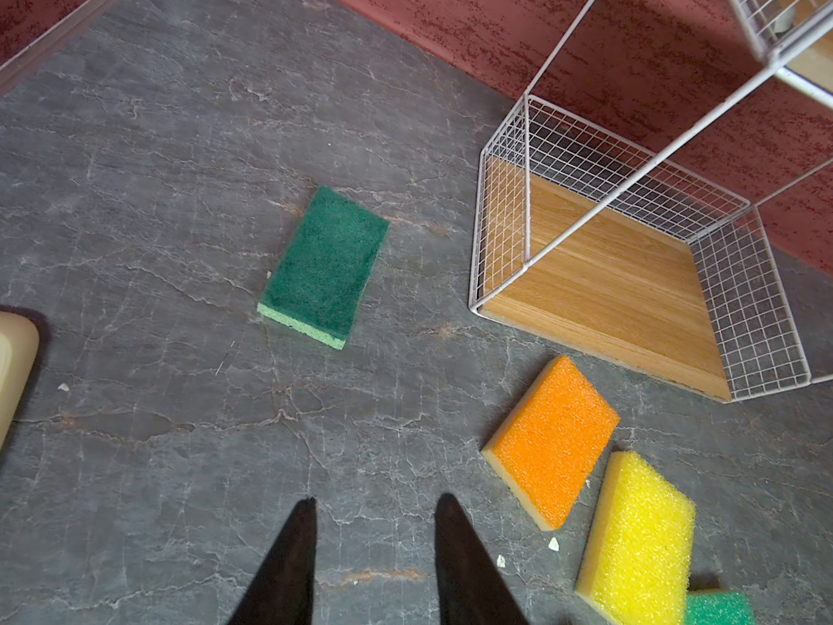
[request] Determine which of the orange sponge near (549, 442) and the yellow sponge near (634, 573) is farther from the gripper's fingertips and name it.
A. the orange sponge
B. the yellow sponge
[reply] B
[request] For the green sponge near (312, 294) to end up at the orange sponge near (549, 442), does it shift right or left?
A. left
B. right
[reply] B
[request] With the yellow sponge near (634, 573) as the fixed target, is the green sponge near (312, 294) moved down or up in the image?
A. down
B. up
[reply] A
